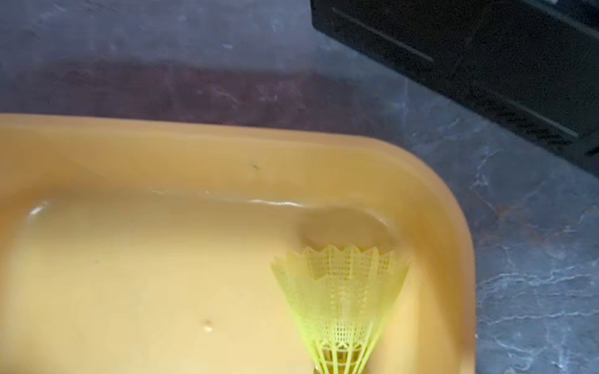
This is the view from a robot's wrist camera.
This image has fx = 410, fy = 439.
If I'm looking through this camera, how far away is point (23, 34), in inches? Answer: About 10.8 in from the camera.
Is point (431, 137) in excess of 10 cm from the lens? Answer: yep
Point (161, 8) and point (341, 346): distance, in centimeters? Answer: About 21.4 cm, straight-line.
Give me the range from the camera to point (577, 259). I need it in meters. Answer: The depth is 0.214 m.
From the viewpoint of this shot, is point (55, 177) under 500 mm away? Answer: yep
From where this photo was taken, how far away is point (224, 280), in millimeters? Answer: It's 227 mm away.
